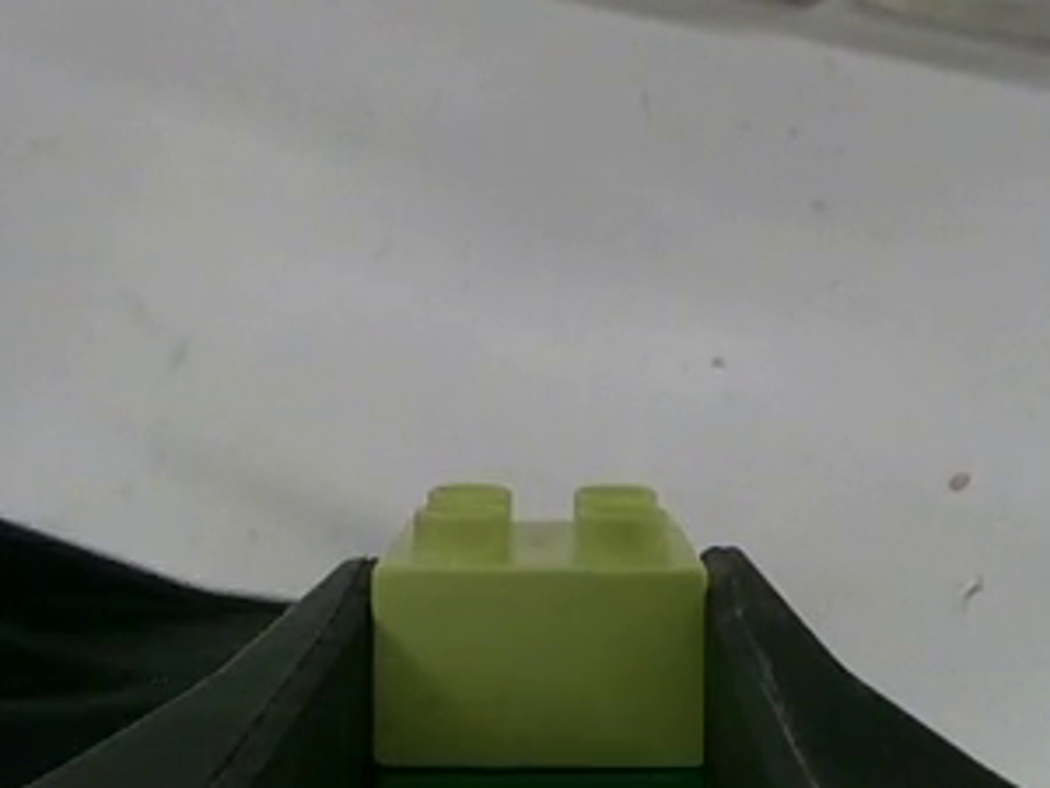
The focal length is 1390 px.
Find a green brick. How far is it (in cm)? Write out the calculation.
Pixel: (533, 639)
Opposite edges: (539, 523), (539, 765)
Size in the image = 765 - 523 = 242 px
Actual size ≈ 2.4 cm
Depth = focal length × actual size / size in the image = 1390 × 2.4 / 242 = 13.8 cm
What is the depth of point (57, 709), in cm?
14.3
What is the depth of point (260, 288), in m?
0.432
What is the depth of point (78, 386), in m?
0.464
